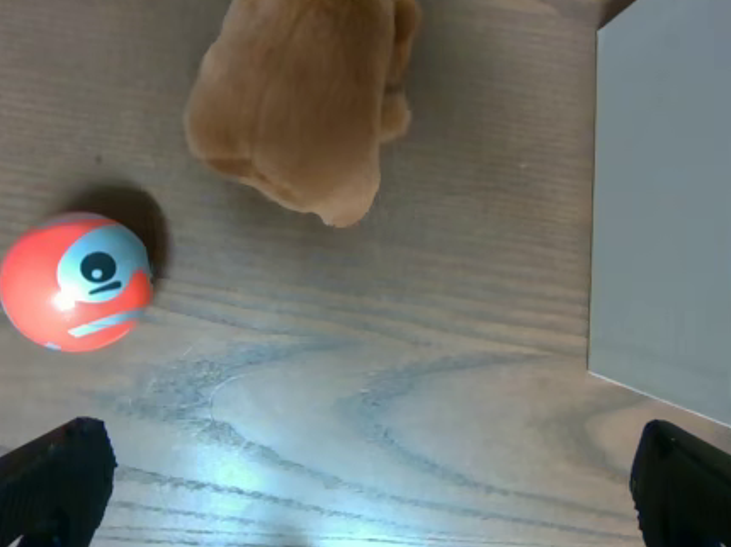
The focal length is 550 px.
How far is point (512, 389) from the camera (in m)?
0.29
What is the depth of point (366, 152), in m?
0.23
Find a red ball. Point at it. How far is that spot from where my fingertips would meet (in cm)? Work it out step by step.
Where the fingertips would meet: pixel (361, 449), depth ≈ 9.5 cm
Red ball: pixel (75, 281), depth ≈ 21.3 cm
Forward = object depth - fingertip depth = 21.3 - 9.5 = 11.8 cm
Right of the fingertips ≈ -11.2 cm
Down from the fingertips ≈ -2.3 cm
Total distance = √(forward² + right² + down²) = √(11.8² + (-11.2)² + (-2.3)²) = 16.4 cm
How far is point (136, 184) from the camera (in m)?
0.27
